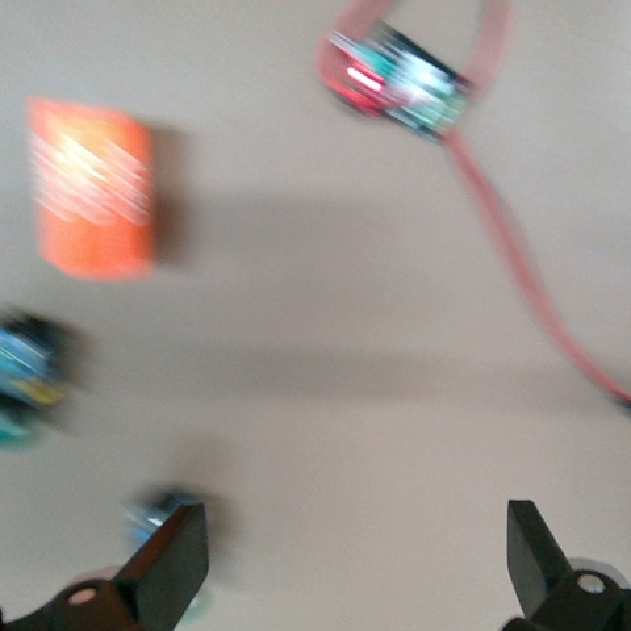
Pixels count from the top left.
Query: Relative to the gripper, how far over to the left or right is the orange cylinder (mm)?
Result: Roughly 137 mm to the left for the orange cylinder.
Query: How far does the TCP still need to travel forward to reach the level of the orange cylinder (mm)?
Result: That'd be 95 mm.
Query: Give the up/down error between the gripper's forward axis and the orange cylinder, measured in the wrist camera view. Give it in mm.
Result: Shift 137 mm up to line up.
